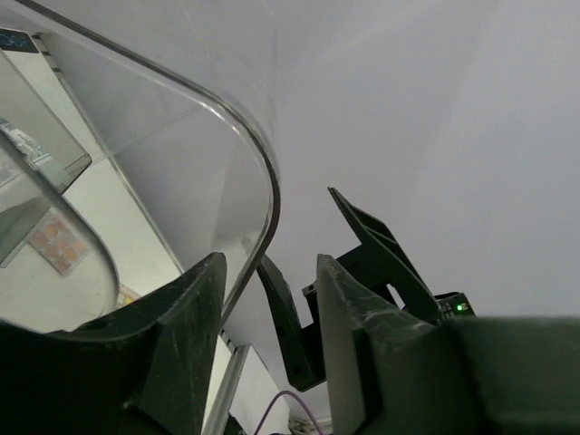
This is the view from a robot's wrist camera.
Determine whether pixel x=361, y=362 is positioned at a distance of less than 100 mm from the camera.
yes

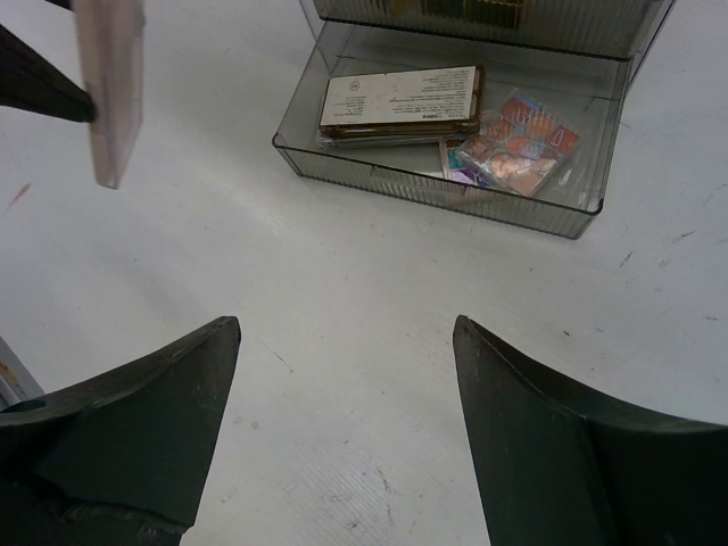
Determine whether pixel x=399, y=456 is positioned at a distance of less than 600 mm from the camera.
yes

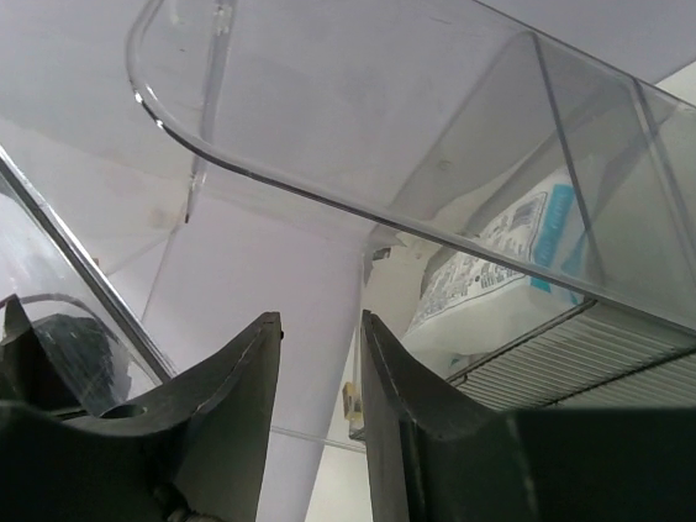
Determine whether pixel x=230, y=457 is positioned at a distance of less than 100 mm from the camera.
yes

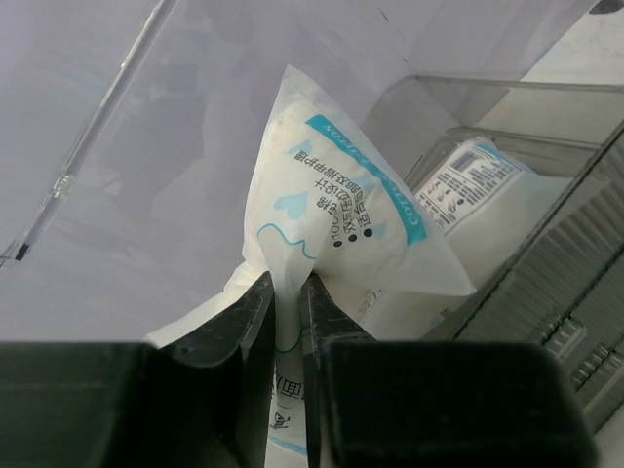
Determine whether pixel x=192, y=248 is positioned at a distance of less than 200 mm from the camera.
no

